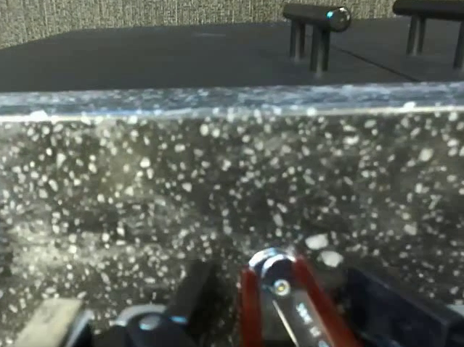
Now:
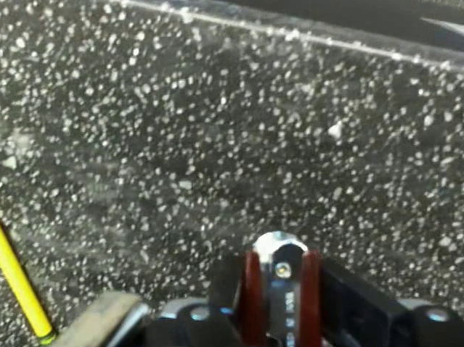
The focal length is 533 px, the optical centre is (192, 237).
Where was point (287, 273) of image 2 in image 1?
moved
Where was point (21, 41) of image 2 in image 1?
out of view
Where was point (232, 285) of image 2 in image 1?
on the gripper
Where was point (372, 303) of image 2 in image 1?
on the gripper
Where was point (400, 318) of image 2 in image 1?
on the gripper
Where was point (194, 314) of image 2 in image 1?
on the gripper
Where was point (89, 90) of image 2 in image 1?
out of view
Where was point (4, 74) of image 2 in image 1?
out of view
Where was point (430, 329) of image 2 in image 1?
on the gripper
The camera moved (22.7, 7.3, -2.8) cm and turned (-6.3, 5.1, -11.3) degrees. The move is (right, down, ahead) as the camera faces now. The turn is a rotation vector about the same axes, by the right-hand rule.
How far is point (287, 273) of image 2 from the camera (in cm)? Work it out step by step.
Same point in image 1: it moved, so can't triangulate
Depth ≈ 15.8 cm
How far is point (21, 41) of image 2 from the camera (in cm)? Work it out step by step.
Same point in image 1: out of view, so can't triangulate
Depth ≈ 20.0 cm
